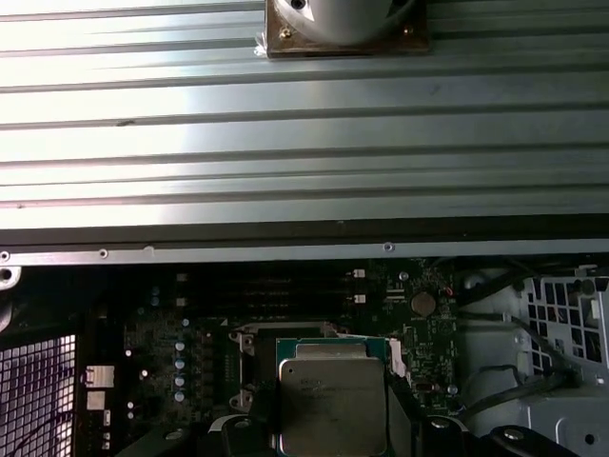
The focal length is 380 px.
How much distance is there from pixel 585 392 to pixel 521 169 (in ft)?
0.652

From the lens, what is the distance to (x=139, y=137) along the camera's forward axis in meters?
0.371

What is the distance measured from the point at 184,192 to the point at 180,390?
178 mm

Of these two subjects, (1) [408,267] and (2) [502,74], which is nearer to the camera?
(1) [408,267]

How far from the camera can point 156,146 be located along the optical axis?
36.9 cm

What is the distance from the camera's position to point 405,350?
0.316m

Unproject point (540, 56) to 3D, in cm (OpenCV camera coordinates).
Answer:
(23.1, -17.3, 36.3)

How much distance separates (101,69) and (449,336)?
422mm

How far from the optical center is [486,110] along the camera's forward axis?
358 millimetres

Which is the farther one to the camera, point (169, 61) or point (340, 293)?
point (169, 61)

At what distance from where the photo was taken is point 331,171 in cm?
35.8

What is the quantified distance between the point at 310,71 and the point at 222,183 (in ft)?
0.460

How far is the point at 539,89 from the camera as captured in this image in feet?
1.178

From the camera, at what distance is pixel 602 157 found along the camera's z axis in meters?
0.350

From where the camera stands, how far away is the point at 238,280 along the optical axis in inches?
12.86

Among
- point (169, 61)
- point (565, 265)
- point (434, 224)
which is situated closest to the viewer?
point (434, 224)

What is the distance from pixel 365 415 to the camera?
0.145 meters

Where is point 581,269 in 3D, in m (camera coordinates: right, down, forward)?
(0.197, 0.025, 0.263)

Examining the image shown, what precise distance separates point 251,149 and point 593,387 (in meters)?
0.323

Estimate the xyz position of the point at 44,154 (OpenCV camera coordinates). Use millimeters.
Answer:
(-260, -80, 374)

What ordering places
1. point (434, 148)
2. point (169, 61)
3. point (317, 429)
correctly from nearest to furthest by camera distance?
point (317, 429), point (434, 148), point (169, 61)

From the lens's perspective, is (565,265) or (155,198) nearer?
(565,265)

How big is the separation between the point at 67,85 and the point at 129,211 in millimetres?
152
